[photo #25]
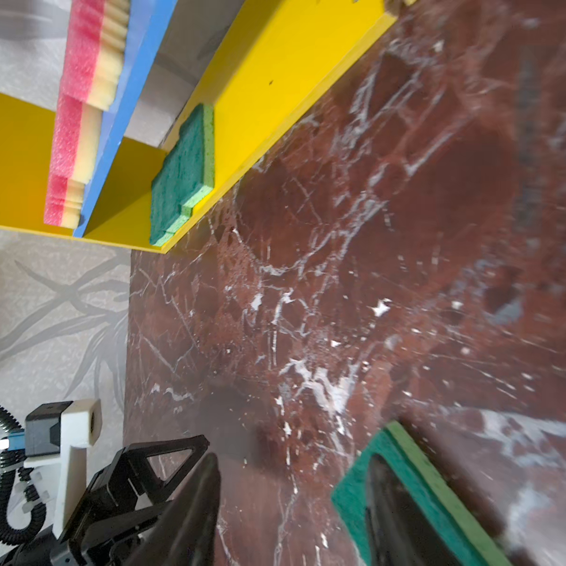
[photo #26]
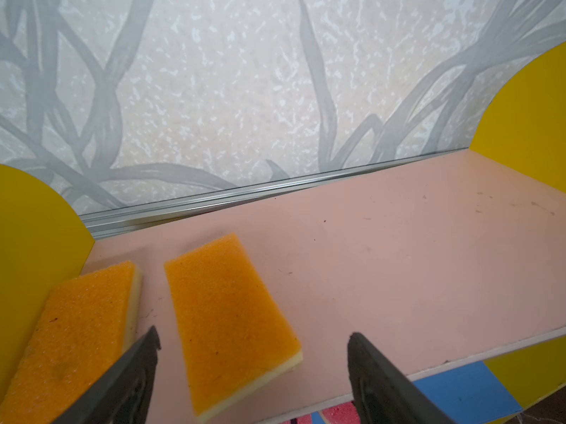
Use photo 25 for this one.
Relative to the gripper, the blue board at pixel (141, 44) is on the left.
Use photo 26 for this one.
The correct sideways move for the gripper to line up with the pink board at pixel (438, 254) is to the right.
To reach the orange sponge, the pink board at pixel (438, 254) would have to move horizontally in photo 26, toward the left.
